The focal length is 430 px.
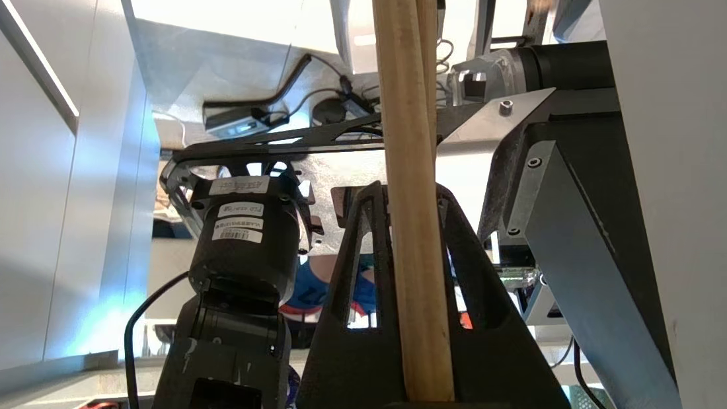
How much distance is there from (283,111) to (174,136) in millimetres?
451

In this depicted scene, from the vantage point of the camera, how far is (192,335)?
0.988 feet

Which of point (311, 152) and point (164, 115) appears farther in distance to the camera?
point (164, 115)

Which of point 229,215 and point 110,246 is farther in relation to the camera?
point 110,246

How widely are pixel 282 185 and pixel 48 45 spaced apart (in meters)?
0.418

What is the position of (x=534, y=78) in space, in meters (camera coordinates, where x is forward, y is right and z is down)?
(0.409, 0.161, -0.119)

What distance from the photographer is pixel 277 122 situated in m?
1.496

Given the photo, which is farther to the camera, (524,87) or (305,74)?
(305,74)

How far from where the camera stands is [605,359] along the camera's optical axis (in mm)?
288

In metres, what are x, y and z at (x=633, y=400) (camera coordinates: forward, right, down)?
(0.259, 0.167, 0.121)

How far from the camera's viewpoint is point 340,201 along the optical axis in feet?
1.269

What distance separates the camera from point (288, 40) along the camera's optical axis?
1120 millimetres

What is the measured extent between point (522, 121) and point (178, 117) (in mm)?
1361

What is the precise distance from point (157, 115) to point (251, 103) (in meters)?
0.330

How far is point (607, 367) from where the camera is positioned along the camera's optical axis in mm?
287

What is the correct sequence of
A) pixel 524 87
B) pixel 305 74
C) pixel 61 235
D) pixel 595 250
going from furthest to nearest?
1. pixel 305 74
2. pixel 61 235
3. pixel 524 87
4. pixel 595 250

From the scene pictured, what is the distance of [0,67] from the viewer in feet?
1.394

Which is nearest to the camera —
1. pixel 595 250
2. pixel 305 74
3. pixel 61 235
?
pixel 595 250

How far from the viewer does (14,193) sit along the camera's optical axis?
0.459 meters

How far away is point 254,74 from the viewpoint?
49.22 inches

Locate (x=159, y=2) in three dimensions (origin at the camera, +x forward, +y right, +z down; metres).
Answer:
(0.980, -0.466, -0.459)

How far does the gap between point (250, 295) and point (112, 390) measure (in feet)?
1.974

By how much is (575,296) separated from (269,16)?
3.157 feet
